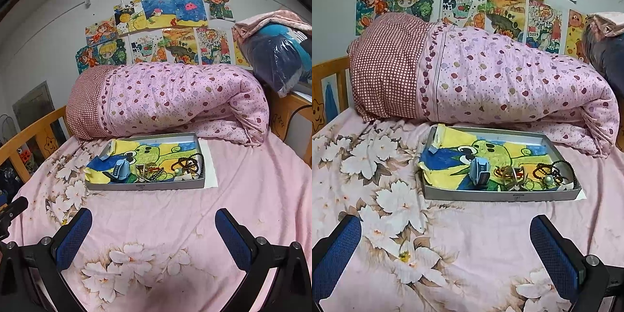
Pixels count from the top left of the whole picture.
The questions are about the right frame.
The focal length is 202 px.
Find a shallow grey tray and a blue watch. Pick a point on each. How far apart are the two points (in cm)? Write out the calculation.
Shallow grey tray: pixel (494, 195), depth ≈ 37.0 cm
Blue watch: pixel (479, 173), depth ≈ 37.6 cm
Difference across the image ≈ 5.3 cm
Depth difference = 37.6 - 37.0 = 0.6 cm
Straight-line distance = sqrt(difference across the image^2 + depth difference^2) = sqrt(5.3^2 + 0.6^2) = 5.3 cm
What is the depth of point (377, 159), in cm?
46.2
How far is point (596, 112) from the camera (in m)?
0.49
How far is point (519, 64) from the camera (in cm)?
53.3
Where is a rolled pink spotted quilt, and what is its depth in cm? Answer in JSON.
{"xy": [491, 80], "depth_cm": 52.3}
